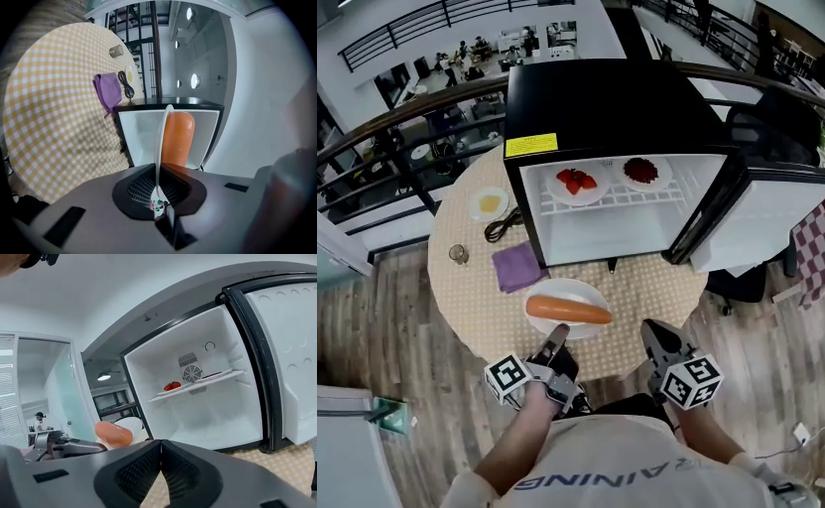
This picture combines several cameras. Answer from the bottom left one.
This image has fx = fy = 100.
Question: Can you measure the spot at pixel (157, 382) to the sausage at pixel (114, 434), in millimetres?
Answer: 363 millimetres

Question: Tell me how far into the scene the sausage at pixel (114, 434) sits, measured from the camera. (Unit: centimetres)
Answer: 16.0 centimetres

